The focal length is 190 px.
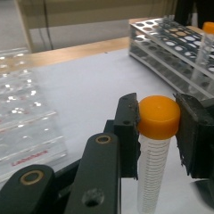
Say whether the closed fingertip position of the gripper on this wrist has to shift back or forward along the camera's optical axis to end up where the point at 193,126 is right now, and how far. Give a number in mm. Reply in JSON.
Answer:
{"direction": "back", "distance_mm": 35}

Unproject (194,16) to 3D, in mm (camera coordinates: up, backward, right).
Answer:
(705, -1413, 680)

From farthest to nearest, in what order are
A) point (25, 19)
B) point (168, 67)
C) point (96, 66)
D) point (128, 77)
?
point (25, 19), point (96, 66), point (128, 77), point (168, 67)

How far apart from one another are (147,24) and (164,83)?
130 millimetres

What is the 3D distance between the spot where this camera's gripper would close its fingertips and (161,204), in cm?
13.9

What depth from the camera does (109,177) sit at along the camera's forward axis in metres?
0.054

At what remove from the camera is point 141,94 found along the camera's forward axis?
1.111 ft

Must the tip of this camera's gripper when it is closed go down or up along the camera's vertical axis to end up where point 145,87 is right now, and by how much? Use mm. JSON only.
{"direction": "up", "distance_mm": 37}

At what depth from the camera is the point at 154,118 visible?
0.298 feet

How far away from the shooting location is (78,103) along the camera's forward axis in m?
0.323

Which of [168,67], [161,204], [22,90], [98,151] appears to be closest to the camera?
[98,151]

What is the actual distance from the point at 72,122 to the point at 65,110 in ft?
0.098

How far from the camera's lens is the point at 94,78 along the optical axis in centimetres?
37.4

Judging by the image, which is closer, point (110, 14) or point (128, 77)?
point (128, 77)

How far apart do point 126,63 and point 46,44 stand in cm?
141.6

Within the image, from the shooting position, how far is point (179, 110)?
96 millimetres

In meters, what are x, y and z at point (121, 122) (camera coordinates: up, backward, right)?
(-0.006, -0.077, 0.006)

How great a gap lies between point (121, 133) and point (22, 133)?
0.165 m

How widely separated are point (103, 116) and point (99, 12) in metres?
1.435

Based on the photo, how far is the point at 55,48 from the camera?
1904 millimetres

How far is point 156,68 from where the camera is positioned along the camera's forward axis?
0.367 meters

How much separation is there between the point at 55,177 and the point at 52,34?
230.8 centimetres

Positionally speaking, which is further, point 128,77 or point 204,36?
point 128,77

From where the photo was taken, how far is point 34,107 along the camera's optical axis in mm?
213

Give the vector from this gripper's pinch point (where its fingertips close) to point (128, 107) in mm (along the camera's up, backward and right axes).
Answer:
(2, 19, -16)

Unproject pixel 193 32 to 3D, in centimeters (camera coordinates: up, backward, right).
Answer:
(14.9, -36.3, 17.3)

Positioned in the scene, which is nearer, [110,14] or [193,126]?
[193,126]
